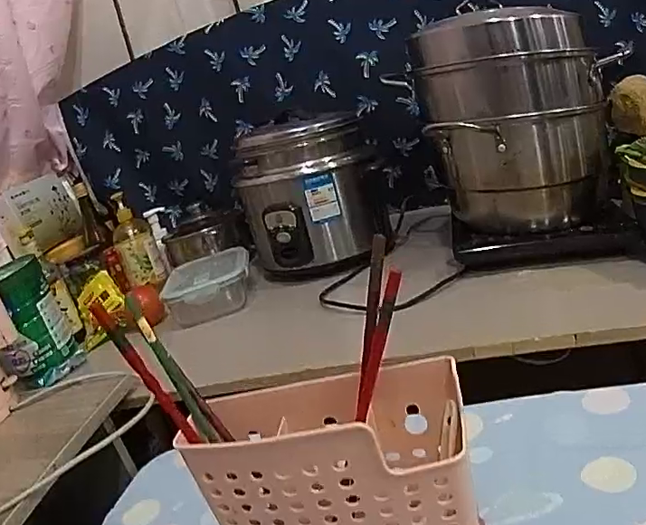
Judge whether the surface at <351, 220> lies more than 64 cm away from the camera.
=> Yes
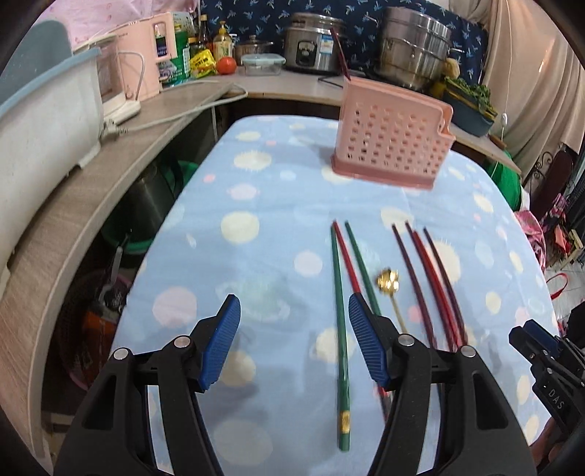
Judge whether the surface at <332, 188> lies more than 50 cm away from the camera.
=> No
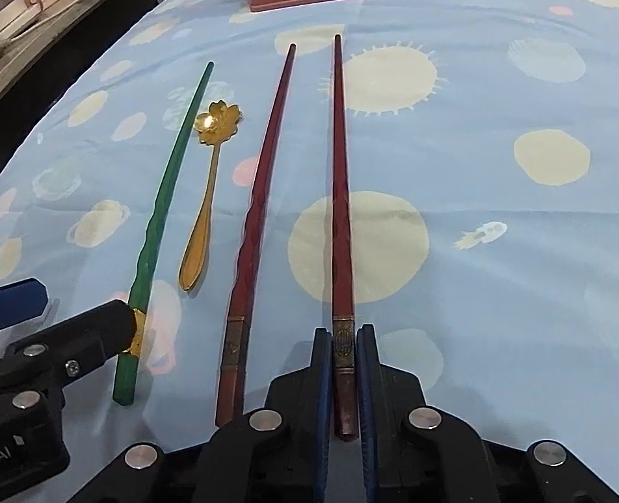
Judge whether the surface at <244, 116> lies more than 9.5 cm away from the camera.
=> Yes
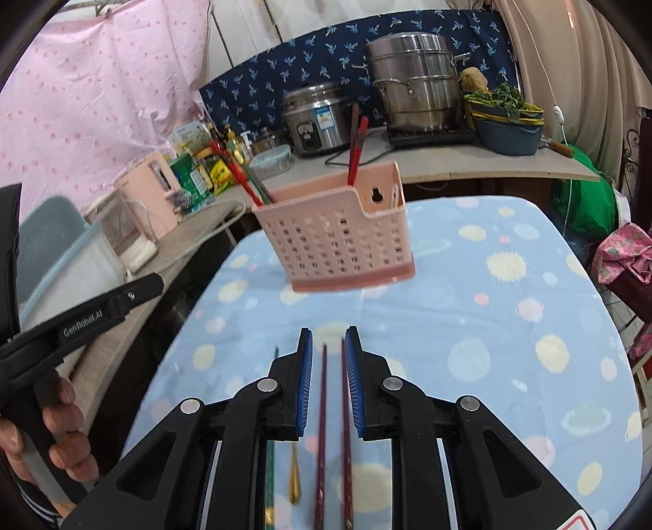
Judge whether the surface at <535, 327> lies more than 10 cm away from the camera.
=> Yes
